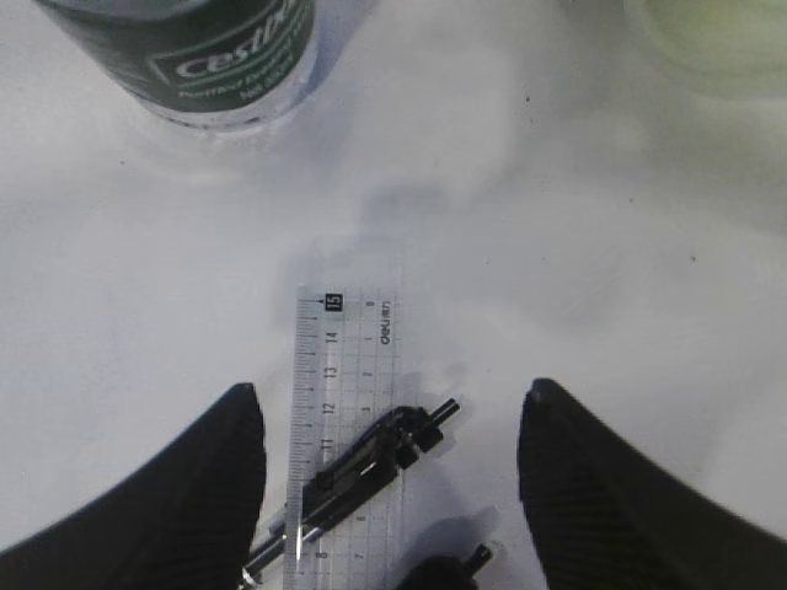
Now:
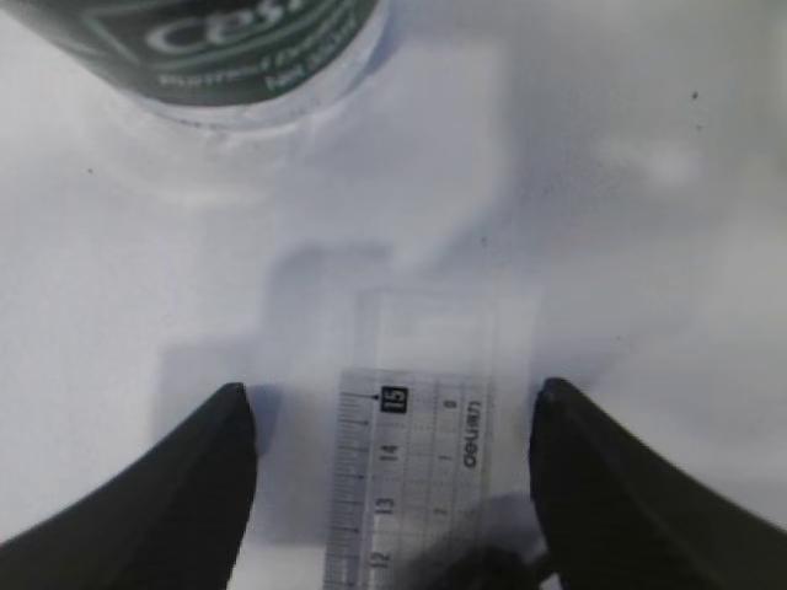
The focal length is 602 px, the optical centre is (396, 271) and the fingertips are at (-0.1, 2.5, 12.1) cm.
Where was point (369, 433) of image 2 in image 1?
[318, 325]
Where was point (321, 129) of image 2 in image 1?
[277, 132]
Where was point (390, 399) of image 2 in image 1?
[331, 302]
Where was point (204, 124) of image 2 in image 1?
[199, 125]
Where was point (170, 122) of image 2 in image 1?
[177, 125]
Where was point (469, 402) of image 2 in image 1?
[382, 302]
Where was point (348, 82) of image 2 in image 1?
[294, 96]
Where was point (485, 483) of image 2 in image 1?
[395, 354]
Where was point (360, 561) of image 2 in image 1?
[316, 409]
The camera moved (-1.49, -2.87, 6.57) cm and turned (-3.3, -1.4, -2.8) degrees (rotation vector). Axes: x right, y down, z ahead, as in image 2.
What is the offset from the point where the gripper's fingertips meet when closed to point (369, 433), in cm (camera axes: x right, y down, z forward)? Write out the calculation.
Match in image 1: (318, 325)
Lens distortion: small
Corrected for the turn = (318, 325) rotated by (3.3, 1.4, 2.8) degrees = (331, 287)
Disparity in y = 287 - 433 = -146 px
Pixels from centre = 287 - 271 = 16 px
Depth = (focal length × move down - pixels from centre × move ahead) / disparity = (602 × (-2.87) - 16 × 6.57) / (-146) = (-1727.74 - 105.12) / (-146) = -1832.86 / (-146) = 12.6 cm
Right of the camera = (x - centre x) × depth / focal length = (369 - 396) × 12.6 / 602 = -0.6 cm
Down from the camera = (y - centre y) × depth / focal length = (433 - 271) × 12.6 / 602 = 3.4 cm
Offset = (right, down, depth) - fingertips = (-0.6, 3.4, 12.6) - (-0.1, 2.5, 12.1) = (-0.5, 0.9, 0.5) cm
If I closed now, would that point be between the fingertips? yes
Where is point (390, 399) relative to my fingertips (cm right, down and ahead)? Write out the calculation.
Match in image 1: (331, 302)
Lens distortion: small
Corrected for the turn = (331, 302) rotated by (3.3, 1.4, 2.8) degrees = (345, 264)
Disparity in y = 264 - 399 = -135 px
Pixels from centre = 264 - 271 = -7 px
Depth = (focal length × move down - pixels from centre × move ahead) / disparity = (602 × (-2.87) - (-7) × 6.57) / (-135) = (-1727.74 - (-45.99)) / (-135) = -1681.75 / (-135) = 12.5 cm
Right of the camera = (x - centre x) × depth / focal length = (390 - 396) × 12.5 / 602 = -0.1 cm
Down from the camera = (y - centre y) × depth / focal length = (399 - 271) × 12.5 / 602 = 2.7 cm
Offset = (right, down, depth) - fingertips = (-0.1, 2.7, 12.5) - (-0.1, 2.5, 12.1) = (0.0, 0.2, 0.4) cm
If I closed now, would that point be between the fingertips? yes
